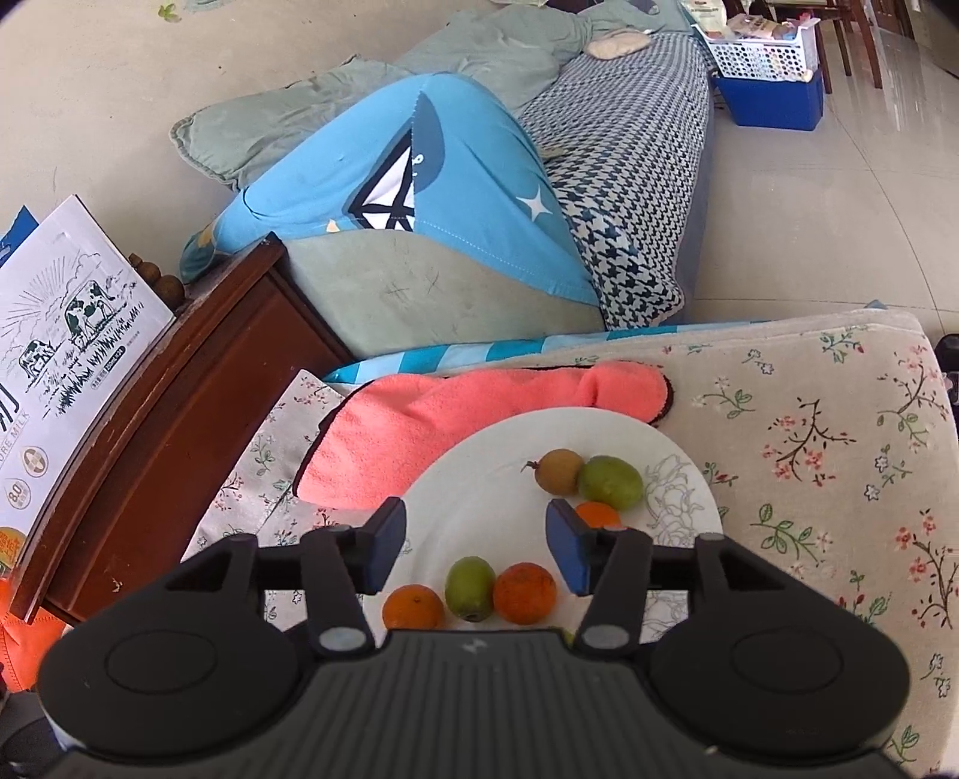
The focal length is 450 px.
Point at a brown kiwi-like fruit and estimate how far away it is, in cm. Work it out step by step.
Position in the image: (557, 469)
Opposite edges: (540, 486), (580, 456)
Size in the image = sqrt((580 - 540)^2 + (486 - 456)^2) = 50 px
True size ≈ 2.8 cm
Distance = focal length * true size / size in the image = 450 * 2.8 / 50 = 25.2 cm
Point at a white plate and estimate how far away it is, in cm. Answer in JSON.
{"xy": [474, 501], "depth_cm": 27.4}
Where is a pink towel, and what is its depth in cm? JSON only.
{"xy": [394, 425], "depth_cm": 33.4}
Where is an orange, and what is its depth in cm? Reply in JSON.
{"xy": [411, 607], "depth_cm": 21.3}
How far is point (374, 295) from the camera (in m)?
0.439
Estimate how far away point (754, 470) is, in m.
0.203
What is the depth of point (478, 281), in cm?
36.2
